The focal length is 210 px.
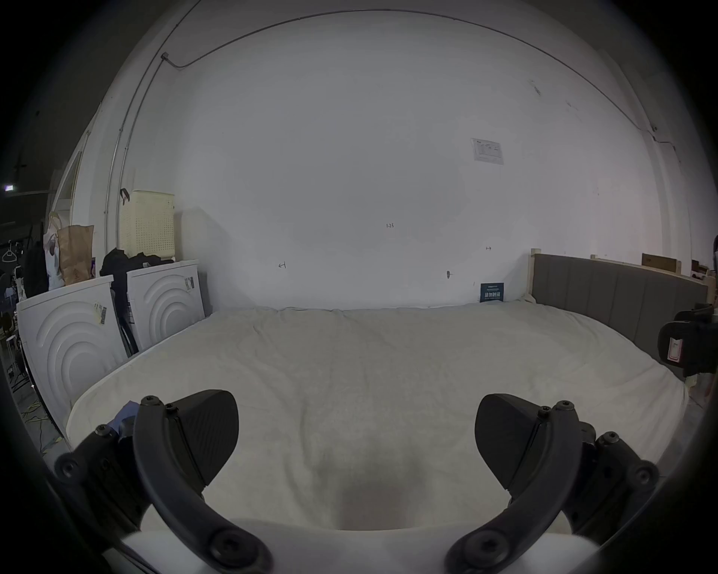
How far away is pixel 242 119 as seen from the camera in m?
1.032

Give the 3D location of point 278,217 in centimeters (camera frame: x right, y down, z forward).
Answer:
(-48.0, -41.9, 116.3)

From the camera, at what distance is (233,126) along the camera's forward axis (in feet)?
3.425

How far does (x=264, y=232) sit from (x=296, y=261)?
0.916 ft

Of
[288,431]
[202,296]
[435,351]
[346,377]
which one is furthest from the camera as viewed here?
[202,296]

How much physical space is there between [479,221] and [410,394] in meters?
1.093

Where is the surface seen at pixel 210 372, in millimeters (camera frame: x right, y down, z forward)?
(-443, 250, 502)

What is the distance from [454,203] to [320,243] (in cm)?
81.0

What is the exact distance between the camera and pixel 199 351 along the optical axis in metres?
0.612

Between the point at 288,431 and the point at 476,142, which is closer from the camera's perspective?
the point at 288,431

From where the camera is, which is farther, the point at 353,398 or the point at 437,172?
the point at 437,172

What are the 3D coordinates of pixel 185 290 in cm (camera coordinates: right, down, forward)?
(-104.6, 1.2, 100.5)

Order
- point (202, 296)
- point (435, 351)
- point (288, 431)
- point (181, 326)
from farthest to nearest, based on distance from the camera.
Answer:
point (202, 296) > point (181, 326) > point (435, 351) > point (288, 431)

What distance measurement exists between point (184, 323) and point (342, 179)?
1.261m

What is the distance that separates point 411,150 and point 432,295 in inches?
33.84

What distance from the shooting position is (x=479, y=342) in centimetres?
65.2

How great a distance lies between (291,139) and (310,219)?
545 mm

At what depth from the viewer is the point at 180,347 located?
61.9 cm

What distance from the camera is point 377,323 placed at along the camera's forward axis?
0.913 meters

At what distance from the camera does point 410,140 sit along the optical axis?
3.374ft

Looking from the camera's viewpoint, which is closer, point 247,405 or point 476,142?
point 247,405

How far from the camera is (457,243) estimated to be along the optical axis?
1133mm

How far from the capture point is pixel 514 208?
3.474 ft
